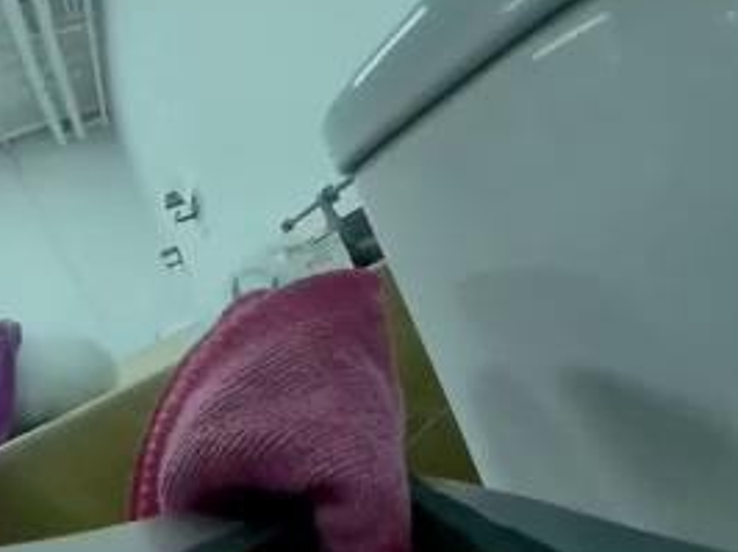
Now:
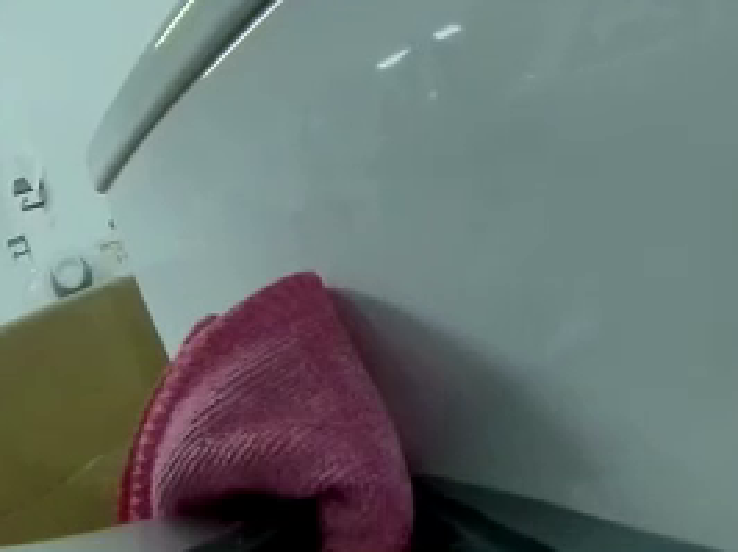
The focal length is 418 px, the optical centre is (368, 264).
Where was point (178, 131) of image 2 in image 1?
[648, 10]
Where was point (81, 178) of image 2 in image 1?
[235, 185]
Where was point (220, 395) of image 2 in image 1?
moved
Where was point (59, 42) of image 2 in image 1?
[200, 51]
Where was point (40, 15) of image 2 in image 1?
[176, 28]
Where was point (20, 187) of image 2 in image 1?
[172, 200]
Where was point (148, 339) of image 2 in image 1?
hidden
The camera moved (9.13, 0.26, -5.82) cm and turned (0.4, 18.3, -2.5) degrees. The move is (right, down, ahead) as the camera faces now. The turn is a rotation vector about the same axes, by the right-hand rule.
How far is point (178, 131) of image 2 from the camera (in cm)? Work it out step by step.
Match in image 1: (648, 10)
Lens distortion: too large to triangulate
Depth by eye: about 12.8 cm
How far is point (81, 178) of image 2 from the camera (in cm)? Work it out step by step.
Match in image 1: (235, 185)
Lens distortion: too large to triangulate
Depth by eye: about 93.0 cm
